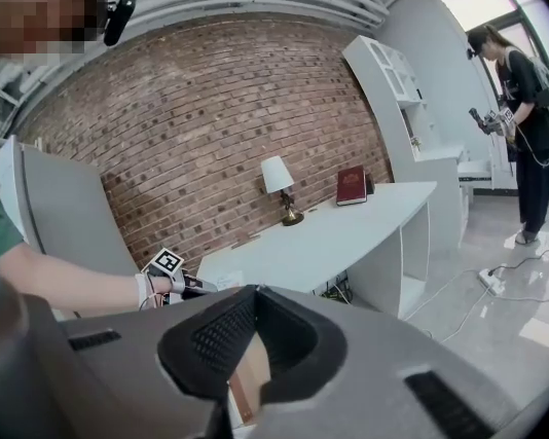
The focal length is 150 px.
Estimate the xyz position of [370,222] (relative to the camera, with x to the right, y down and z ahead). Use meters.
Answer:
(0.372, 0.015, 0.560)

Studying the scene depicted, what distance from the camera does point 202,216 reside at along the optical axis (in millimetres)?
834

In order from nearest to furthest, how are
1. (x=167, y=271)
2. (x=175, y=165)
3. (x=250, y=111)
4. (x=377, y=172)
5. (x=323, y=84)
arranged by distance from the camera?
1. (x=167, y=271)
2. (x=175, y=165)
3. (x=250, y=111)
4. (x=323, y=84)
5. (x=377, y=172)

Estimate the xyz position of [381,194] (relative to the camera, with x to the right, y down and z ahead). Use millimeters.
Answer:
(580, -124, 754)

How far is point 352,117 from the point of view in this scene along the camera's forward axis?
1.093m

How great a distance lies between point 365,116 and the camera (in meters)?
1.143

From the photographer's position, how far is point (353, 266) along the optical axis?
101.0 cm

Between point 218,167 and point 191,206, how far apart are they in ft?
0.903

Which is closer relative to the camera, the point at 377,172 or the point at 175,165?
the point at 175,165

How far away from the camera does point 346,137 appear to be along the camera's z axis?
109.3 centimetres

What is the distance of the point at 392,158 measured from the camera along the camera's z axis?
1162 millimetres

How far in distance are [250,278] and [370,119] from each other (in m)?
1.614

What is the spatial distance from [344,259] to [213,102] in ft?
3.461

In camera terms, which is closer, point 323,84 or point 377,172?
point 323,84

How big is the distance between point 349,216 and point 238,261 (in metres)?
0.544

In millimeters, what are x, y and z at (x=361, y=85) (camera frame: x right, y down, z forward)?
(797, -1142, 1004)

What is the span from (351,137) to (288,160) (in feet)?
2.039

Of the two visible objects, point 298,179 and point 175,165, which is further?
point 298,179

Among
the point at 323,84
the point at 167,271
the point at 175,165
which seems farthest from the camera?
the point at 323,84

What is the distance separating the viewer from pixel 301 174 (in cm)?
100.3

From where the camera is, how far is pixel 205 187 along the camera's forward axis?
0.817 meters

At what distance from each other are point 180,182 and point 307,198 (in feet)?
2.655

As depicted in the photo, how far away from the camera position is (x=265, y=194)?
0.941 m
